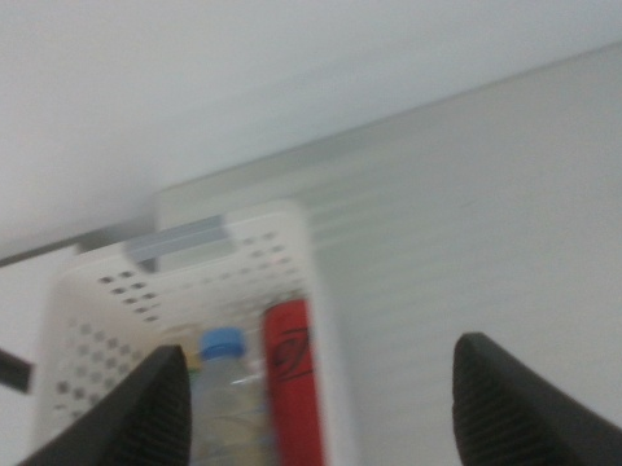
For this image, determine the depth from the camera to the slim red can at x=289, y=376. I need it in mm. 422 millimetres
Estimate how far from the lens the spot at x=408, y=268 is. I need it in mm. 506 millimetres
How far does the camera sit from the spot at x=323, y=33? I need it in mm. 467 millimetres
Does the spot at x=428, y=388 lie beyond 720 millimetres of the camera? no
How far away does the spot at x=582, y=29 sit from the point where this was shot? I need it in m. 0.509 metres
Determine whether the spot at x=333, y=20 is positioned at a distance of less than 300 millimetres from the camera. no
